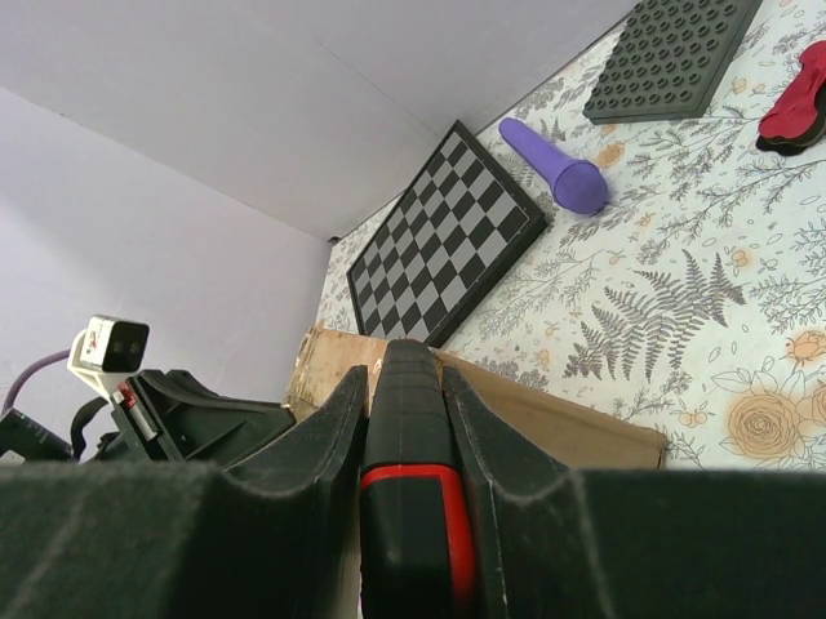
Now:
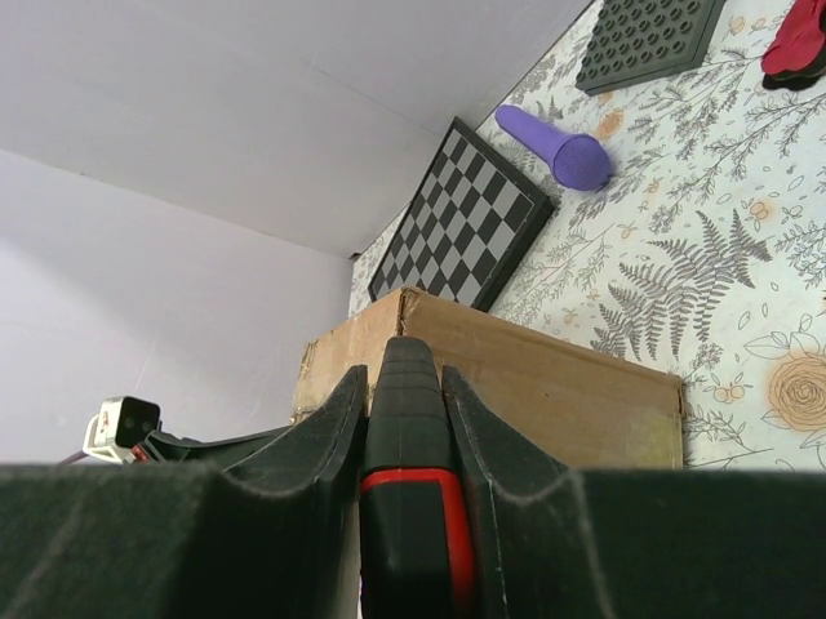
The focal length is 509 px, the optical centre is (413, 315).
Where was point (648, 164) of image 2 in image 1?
[643, 198]
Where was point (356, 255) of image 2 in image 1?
[336, 239]
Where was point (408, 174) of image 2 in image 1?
[402, 168]
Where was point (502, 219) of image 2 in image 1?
[495, 228]
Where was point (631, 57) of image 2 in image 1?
[640, 96]
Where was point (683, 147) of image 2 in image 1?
[677, 189]
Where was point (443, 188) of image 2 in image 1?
[437, 188]
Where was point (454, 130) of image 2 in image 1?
[455, 133]
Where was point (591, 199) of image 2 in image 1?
[584, 222]
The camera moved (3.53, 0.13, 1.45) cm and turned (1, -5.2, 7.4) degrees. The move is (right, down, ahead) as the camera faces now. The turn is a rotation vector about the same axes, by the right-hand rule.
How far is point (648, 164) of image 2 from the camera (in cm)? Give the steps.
Same point in image 1: (643, 198)
Lens distortion: small
Without the rotation = (643, 198) rotated by (-1, 5.2, -7.4) degrees = (682, 169)
Shift in x = 682 - 648 = 34 px
Pixels from centre = 682 - 413 = 269 px
Depth = (focal length * move right - pixels from centre * move ahead) / shift = (509 * 3.53 - 269 * 1.45) / 34 = (1796.77 - 390.05) / 34 = 1406.72 / 34 = 41.4 cm
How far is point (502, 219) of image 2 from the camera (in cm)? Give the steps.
Same point in image 1: (495, 228)
Lens distortion: small
Without the rotation = (495, 228) rotated by (-1, 5.2, -7.4) degrees = (531, 223)
Shift in x = 531 - 502 = 29 px
Pixels from centre = 531 - 413 = 118 px
Depth = (focal length * move right - pixels from centre * move ahead) / shift = (509 * 3.53 - 118 * 1.45) / 29 = (1796.77 - 171.1) / 29 = 1625.67 / 29 = 56.1 cm
